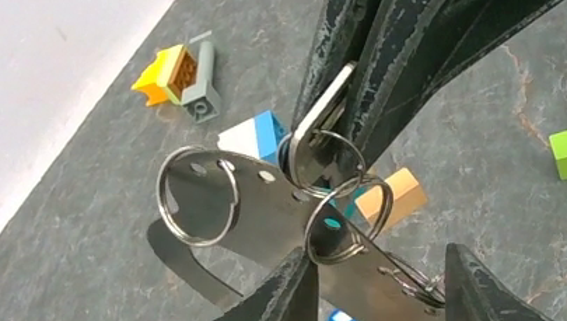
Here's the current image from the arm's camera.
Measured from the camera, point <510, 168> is 17.9 in away.
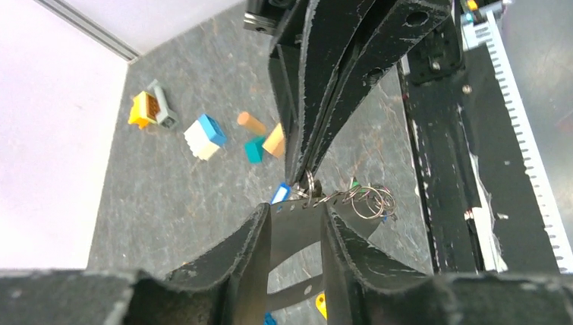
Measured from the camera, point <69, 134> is 30.6 in away.
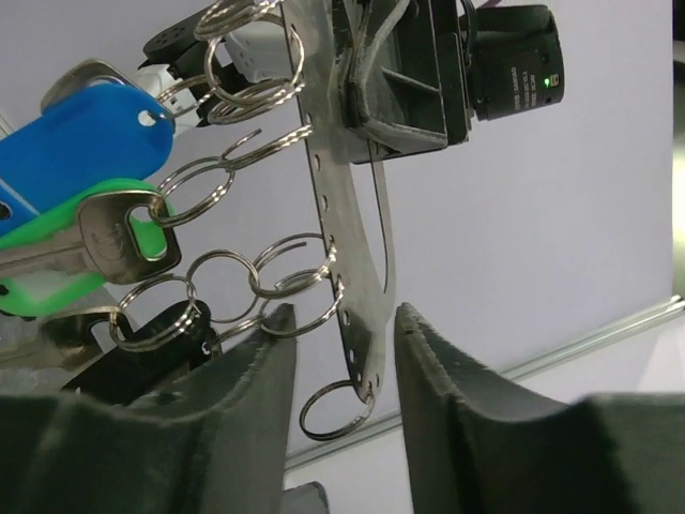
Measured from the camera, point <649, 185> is 31.8 in away.
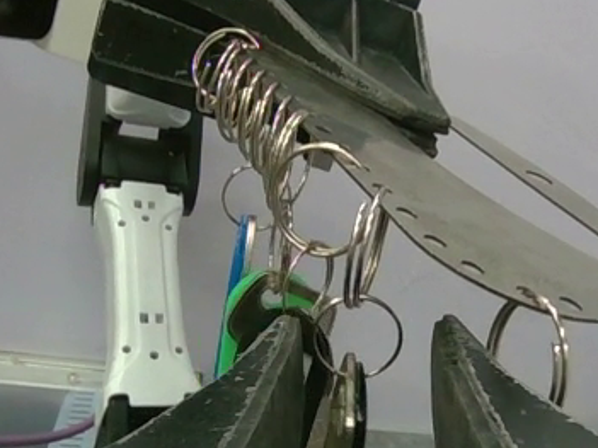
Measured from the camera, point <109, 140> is 23.5 in away.
